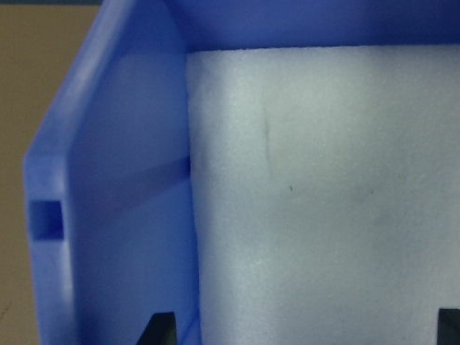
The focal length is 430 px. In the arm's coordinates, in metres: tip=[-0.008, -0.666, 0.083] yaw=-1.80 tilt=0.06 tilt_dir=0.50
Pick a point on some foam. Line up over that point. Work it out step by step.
Foam: at (366, 179)
Where the gripper would land: (299, 271)
Gap right in the picture ≈ 0.034 m
Gap up in the picture ≈ 0.048 m
Picture right, in the arm's axes = (cos(yaw), sin(yaw)) = (cos(-1.80), sin(-1.80)) = (-0.227, -0.974)
Picture up, in the arm's axes = (-sin(yaw), cos(yaw)) = (0.974, -0.227)
Move = gap right × picture right + gap up × picture up = 0.034 × (-0.227, -0.974) + 0.048 × (0.974, -0.227) = (0.039, -0.044) m
Target = tip + move = (-0.008, -0.666) + (0.039, -0.044) = (0.031, -0.710) m
Distance to move = √(0.039² + (-0.044)²) = 0.059 m
Lined up before moving (within 0.02 m)? 0.059 ≥ 0.02, so no
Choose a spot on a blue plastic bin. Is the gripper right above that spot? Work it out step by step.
Blue plastic bin: at (111, 217)
Where the gripper would land: (299, 271)
Gap right in the picture ≈ -0.063 m
Gap up in the picture ≈ 0.044 m
Picture right, in the arm's axes = (cos(yaw), sin(yaw)) = (cos(-1.80), sin(-1.80)) = (-0.227, -0.974)
Picture up, in the arm's axes = (-sin(yaw), cos(yaw)) = (0.974, -0.227)
Move = gap right × picture right + gap up × picture up = -0.063 × (-0.227, -0.974) + 0.044 × (0.974, -0.227) = (0.057, 0.051) m
Target = tip + move = (-0.008, -0.666) + (0.057, 0.051) = (0.049, -0.615) m
Distance to move = √(0.057² + 0.051²) = 0.076 m
Lined up (within 0.02 m)? 0.076 ≥ 0.02, so no
